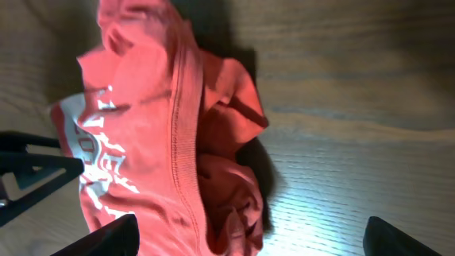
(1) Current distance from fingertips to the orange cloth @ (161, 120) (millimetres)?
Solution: 116 millimeters
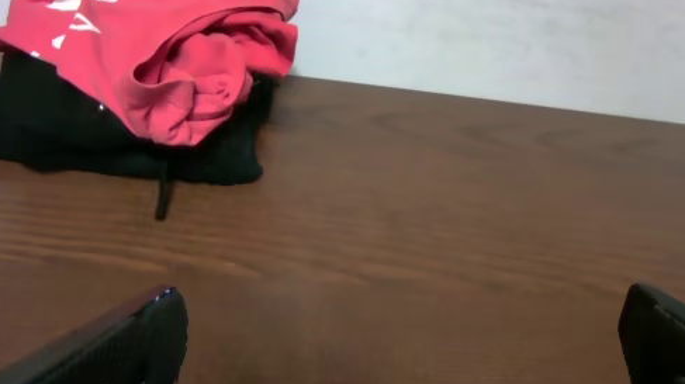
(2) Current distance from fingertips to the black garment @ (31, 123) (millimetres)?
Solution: 376 millimeters
